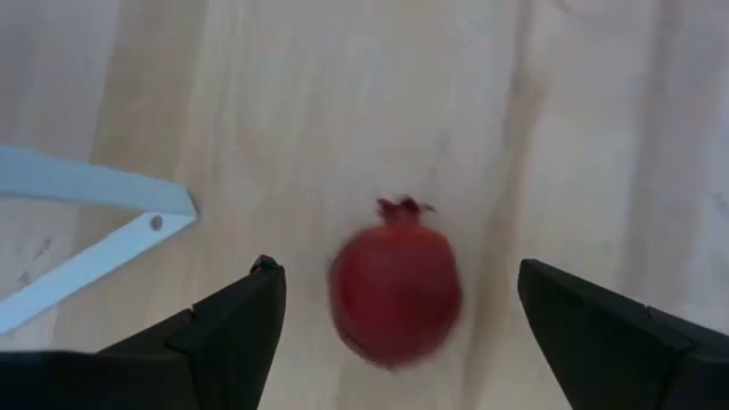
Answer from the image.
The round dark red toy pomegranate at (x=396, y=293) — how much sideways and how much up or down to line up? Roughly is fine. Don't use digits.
Two millimetres to the left, then four millimetres down.
